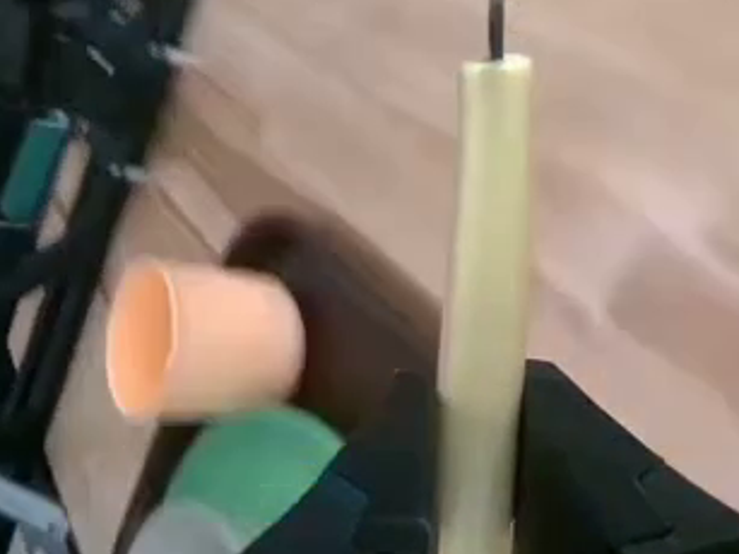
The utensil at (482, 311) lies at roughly 8.8 cm from the camera.
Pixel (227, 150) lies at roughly 56.8 cm from the camera.
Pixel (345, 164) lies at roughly 45.9 cm from the camera.
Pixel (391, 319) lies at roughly 39.8 cm from the camera.
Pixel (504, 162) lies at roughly 8.3 cm from the camera.
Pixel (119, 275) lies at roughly 69.3 cm from the camera.
